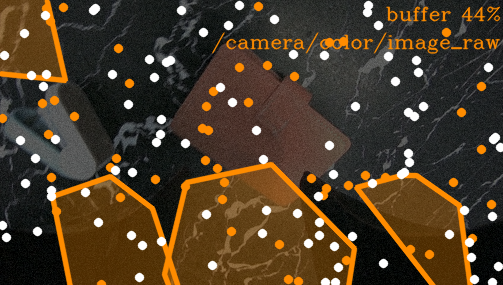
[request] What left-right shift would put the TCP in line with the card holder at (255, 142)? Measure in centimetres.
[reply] That's 0.8 cm to the right.
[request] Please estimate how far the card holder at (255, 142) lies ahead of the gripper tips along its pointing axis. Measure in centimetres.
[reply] The card holder at (255, 142) is 2.9 cm ahead.
